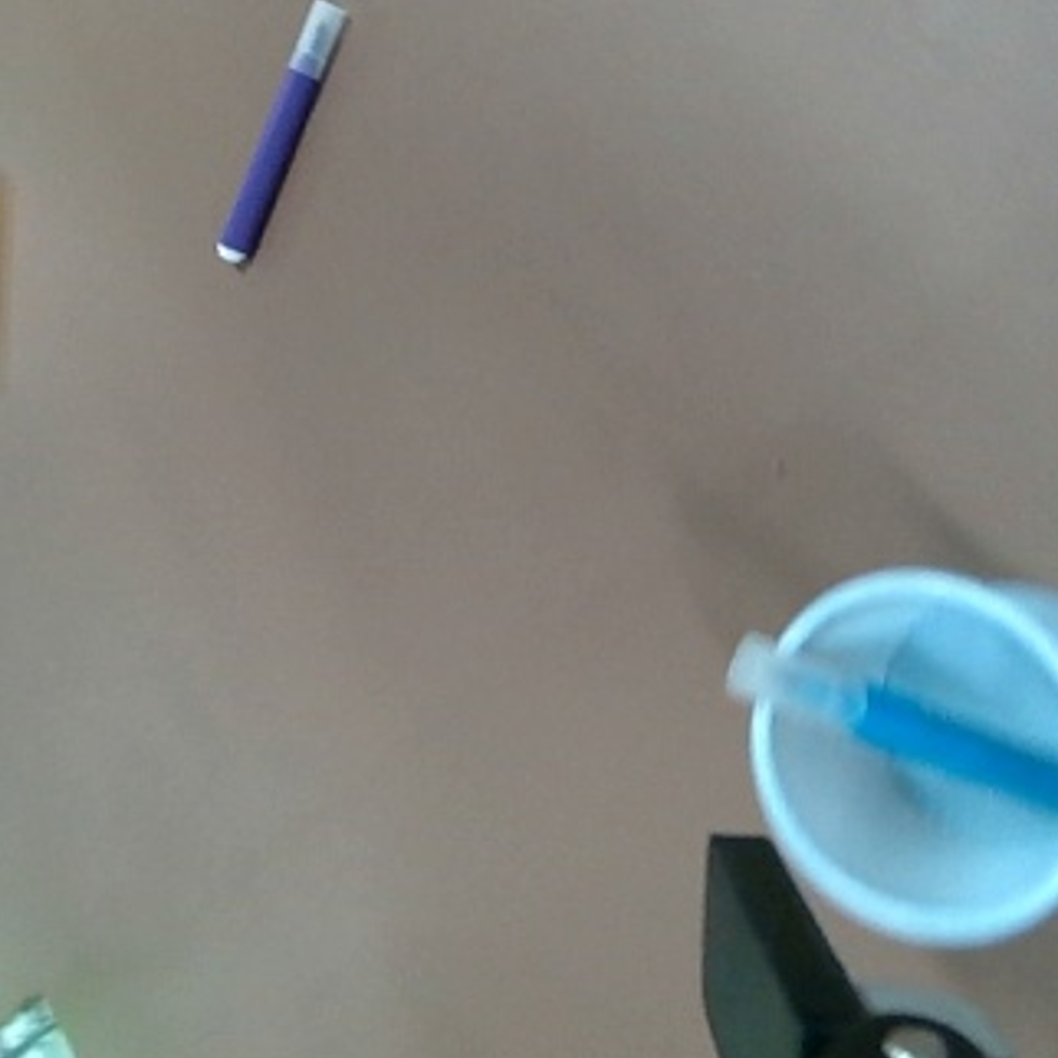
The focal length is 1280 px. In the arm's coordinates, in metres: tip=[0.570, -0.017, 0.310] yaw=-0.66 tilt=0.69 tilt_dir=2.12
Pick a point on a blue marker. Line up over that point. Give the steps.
Blue marker: pixel (961, 737)
Spot straight below the gripper: (969, 662)
Error right in the picture ≈ 0.010 m
Error up in the picture ≈ -0.015 m
Picture right, in the arm's axes = (cos(yaw), sin(yaw)) = (cos(-0.66), sin(-0.66)) = (0.790, -0.613)
Picture up, in the arm's axes = (-sin(yaw), cos(yaw)) = (0.613, 0.790)
Move = error right × picture right + error up × picture up = 0.010 × (0.790, -0.613) + (-0.015) × (0.613, 0.790) = (-0.001, -0.018) m
Goal = tip + move = (0.570, -0.017) + (-0.001, -0.018) = (0.569, -0.035) m
Length of the move = √((-0.001)² + (-0.018)²) = 0.018 m
Lined up before the move (within 0.02 m)? 0.018 < 0.02, so yes
